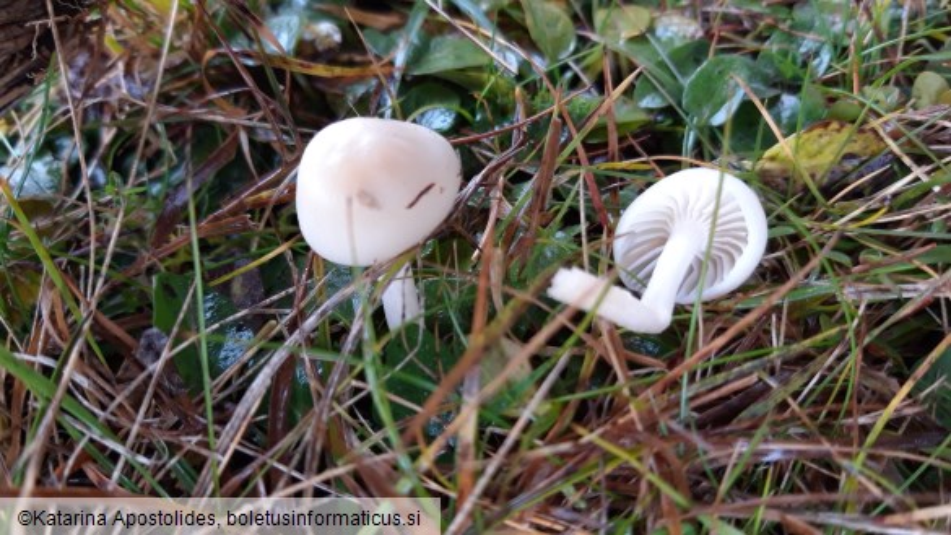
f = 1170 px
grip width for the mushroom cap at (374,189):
0.031 meters
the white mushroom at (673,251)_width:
0.025 meters
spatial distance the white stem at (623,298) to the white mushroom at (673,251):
0.022 meters
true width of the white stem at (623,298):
0.009 meters
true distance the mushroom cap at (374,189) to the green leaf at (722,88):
0.098 meters
